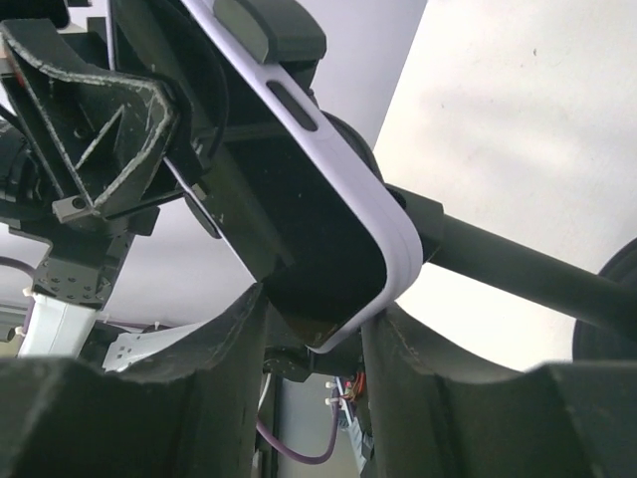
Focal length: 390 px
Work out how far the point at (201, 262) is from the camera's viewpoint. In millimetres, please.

I'd estimate 735 millimetres.

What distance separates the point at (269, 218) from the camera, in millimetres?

Close to 119 millimetres.

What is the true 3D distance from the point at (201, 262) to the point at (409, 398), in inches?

Best guess: 27.7 inches.

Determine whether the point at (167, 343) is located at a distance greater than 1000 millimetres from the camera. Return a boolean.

False

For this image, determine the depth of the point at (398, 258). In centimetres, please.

Somewhere near 9.1 centimetres.

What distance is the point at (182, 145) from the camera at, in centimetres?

14.4 centimetres.

